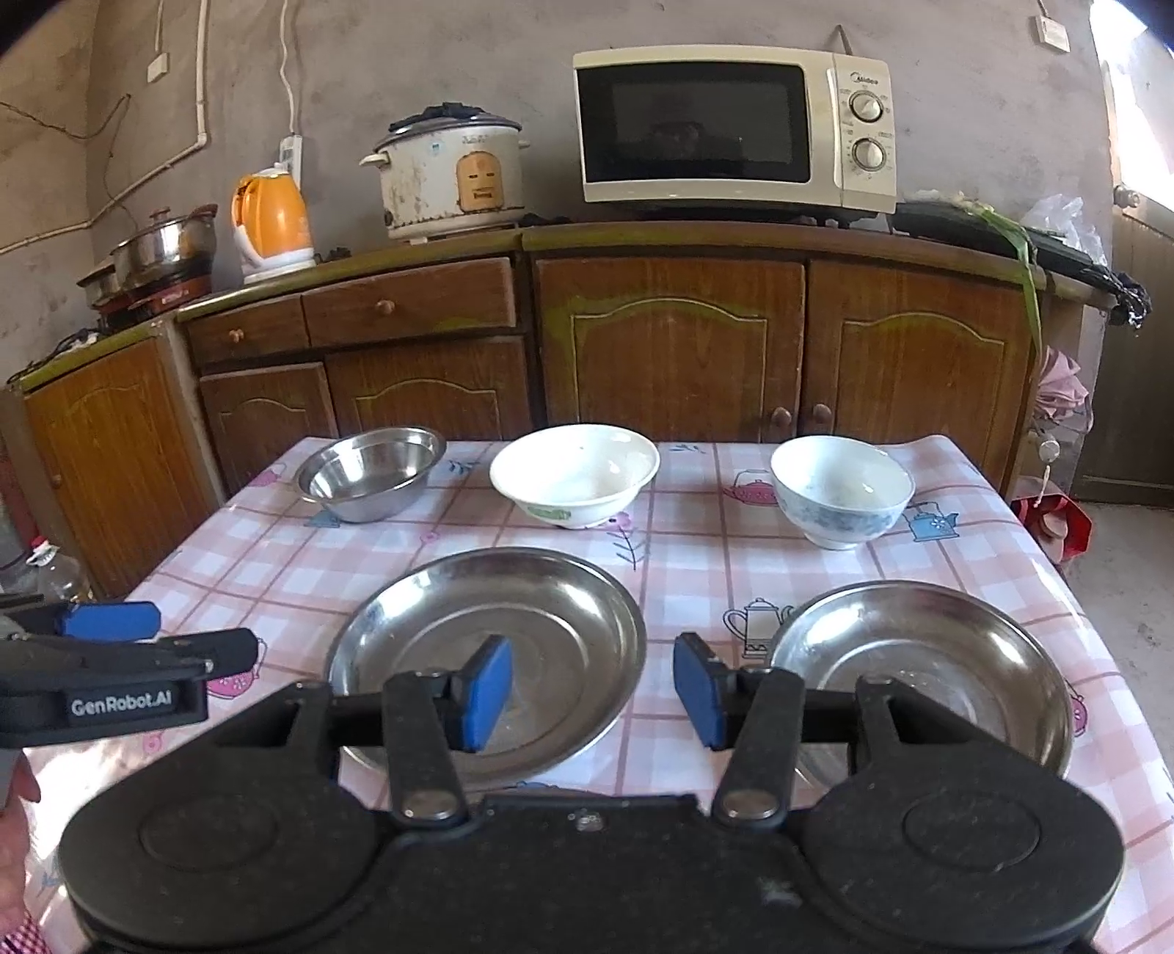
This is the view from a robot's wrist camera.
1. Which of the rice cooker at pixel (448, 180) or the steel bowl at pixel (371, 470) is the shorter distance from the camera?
Closer: the steel bowl
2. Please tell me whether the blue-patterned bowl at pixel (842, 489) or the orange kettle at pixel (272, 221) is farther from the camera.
I'd go with the orange kettle.
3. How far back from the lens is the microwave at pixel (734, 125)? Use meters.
Roughly 0.611 m.
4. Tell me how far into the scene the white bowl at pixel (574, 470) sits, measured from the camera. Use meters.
0.553 m from the camera.
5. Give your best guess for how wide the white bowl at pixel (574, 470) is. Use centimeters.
Somewhere near 14.7 cm.
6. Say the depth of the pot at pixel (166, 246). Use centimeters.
I'd estimate 87.0 cm.
